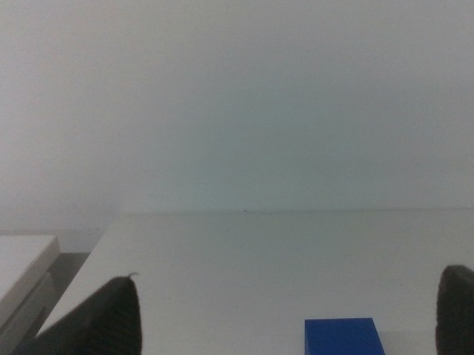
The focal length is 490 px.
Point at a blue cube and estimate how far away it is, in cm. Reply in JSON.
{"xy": [345, 354], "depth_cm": 33.1}
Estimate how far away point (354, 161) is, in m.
0.629
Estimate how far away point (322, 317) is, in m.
0.450
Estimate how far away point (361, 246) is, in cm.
56.8
